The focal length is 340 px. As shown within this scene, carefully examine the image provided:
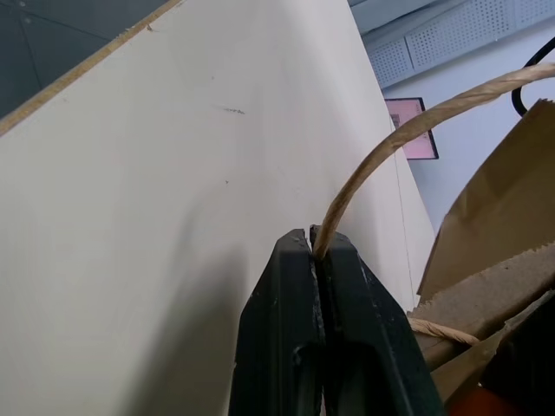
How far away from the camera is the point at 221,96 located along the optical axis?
148mm

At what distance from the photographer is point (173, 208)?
106 mm

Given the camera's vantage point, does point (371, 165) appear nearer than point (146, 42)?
Yes

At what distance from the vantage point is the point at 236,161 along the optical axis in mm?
143

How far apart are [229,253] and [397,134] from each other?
0.237 ft

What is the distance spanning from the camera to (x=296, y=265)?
0.238ft

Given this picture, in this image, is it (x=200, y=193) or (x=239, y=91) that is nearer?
(x=200, y=193)

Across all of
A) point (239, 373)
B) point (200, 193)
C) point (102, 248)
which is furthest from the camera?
point (200, 193)

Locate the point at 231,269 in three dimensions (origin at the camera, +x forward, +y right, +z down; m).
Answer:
(0.120, -0.015, 0.021)

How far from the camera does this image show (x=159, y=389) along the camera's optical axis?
0.281ft

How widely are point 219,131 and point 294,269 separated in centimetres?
8.5

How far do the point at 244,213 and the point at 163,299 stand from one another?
0.05 m

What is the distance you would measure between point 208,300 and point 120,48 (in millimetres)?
83

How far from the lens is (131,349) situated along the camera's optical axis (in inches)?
3.27

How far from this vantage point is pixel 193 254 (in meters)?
0.11

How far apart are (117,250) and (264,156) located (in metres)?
0.09

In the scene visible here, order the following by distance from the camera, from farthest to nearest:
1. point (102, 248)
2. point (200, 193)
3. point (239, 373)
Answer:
point (200, 193) > point (102, 248) > point (239, 373)

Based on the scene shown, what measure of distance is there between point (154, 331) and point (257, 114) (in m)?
0.12

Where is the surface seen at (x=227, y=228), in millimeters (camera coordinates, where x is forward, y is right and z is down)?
(125, -17, 7)

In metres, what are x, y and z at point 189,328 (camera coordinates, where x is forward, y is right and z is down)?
(0.098, -0.024, 0.035)

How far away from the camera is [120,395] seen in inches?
3.09

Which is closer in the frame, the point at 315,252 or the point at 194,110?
the point at 315,252

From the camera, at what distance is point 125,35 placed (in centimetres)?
10.9
